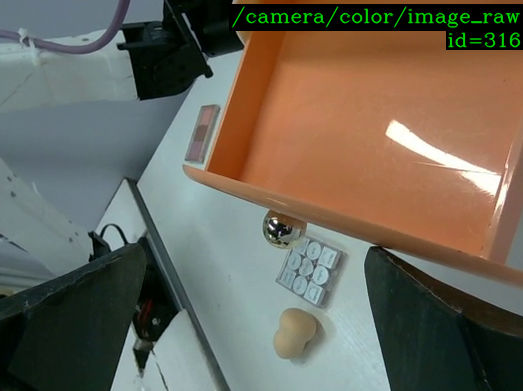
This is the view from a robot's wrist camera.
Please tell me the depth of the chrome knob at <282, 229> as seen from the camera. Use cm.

19.5 cm

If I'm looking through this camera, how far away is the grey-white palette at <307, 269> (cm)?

42.2 cm

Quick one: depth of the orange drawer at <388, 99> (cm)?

20.6 cm

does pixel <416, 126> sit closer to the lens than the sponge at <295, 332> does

yes

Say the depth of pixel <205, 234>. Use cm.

59.7 cm

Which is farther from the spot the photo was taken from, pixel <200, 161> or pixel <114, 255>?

pixel <200, 161>

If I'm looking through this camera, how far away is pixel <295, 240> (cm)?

19.7 cm

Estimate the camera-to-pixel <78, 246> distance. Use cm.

53.3 cm

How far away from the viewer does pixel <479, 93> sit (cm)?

17.1 cm

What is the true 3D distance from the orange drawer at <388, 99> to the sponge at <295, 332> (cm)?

26.1 cm

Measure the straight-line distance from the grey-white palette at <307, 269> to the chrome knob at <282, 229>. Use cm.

23.9 cm

